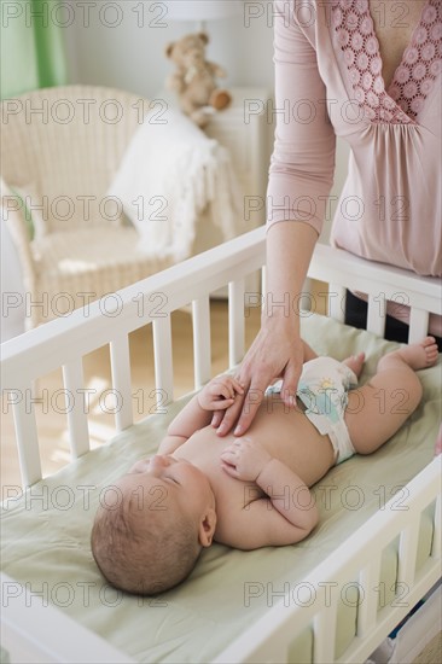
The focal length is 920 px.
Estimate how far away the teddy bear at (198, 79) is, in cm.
301.4
